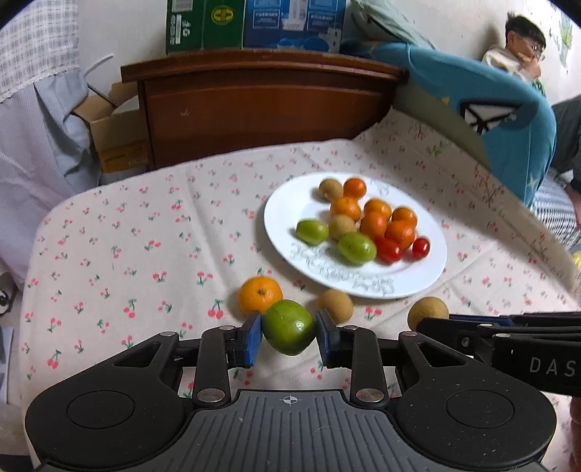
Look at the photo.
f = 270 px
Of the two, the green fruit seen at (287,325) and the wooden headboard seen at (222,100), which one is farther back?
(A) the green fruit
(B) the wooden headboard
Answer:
B
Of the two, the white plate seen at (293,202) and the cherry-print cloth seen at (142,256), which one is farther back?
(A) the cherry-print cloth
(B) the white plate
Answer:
B
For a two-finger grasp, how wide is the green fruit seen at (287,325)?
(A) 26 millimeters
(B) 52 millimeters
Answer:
A
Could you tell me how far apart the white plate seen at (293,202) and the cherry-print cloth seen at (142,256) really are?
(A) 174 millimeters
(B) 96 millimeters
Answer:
A
